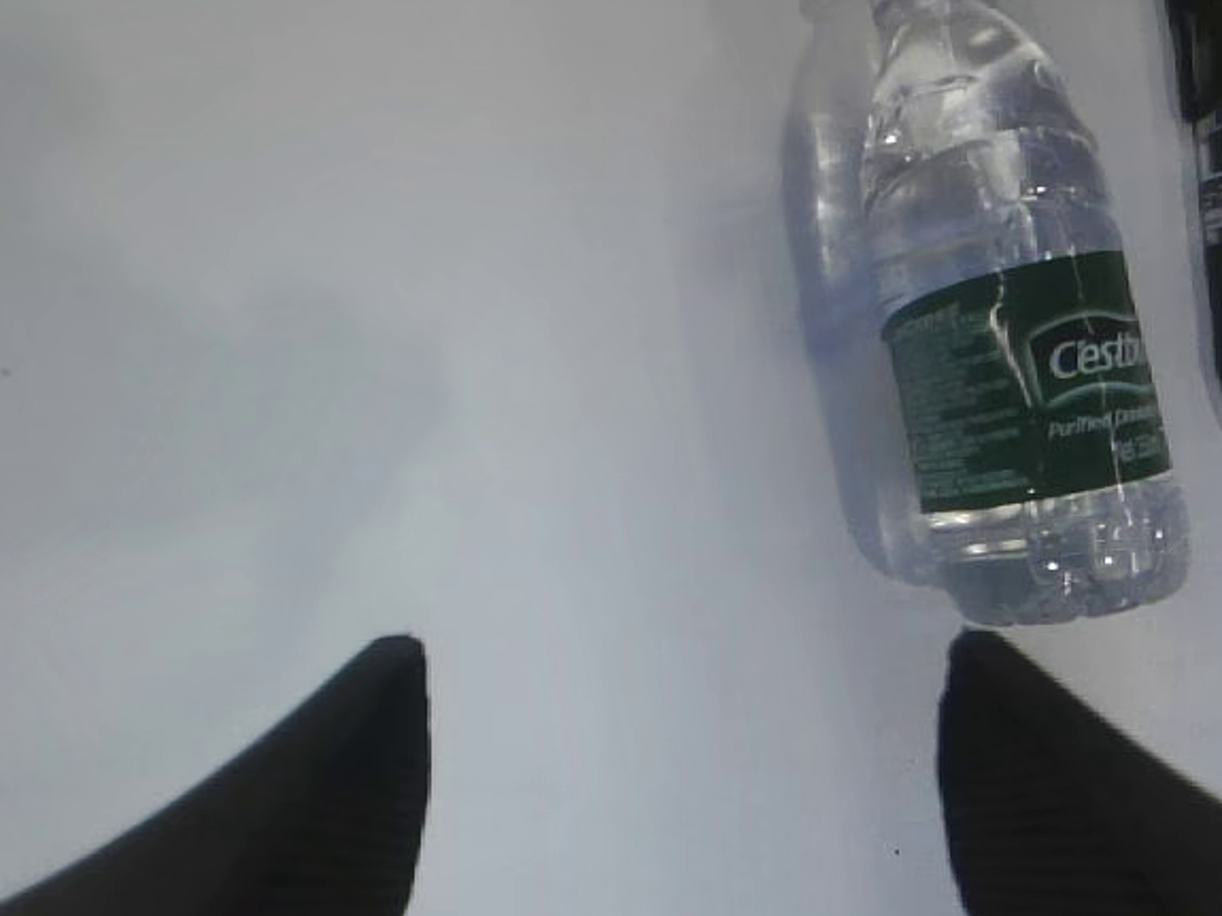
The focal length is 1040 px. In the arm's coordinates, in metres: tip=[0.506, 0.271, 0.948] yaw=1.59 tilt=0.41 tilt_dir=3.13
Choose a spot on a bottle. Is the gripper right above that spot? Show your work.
Bottle: pixel (1053, 521)
Spot straight below the gripper: (666, 570)
Offset right in the image: about 0.087 m
Offset up in the image: about 0.017 m
Image right, in the arm's axes = (cos(yaw), sin(yaw)) = (cos(1.59), sin(1.59)) = (-0.019, 1.000)
Image up, in the arm's axes = (-sin(yaw), cos(yaw)) = (-1.000, -0.019)
Move = offset right * image right + offset up * image up = 0.087 * (-0.019, 1.000) + 0.017 * (-1.000, -0.019) = (-0.019, 0.087) m
Target = tip + move = (0.506, 0.271) + (-0.019, 0.087) = (0.487, 0.358) m
Length of the move = sqrt((-0.019)^2 + 0.087^2) = 0.089 m
Lined up (within 0.02 m)? 0.089 >= 0.02, so no
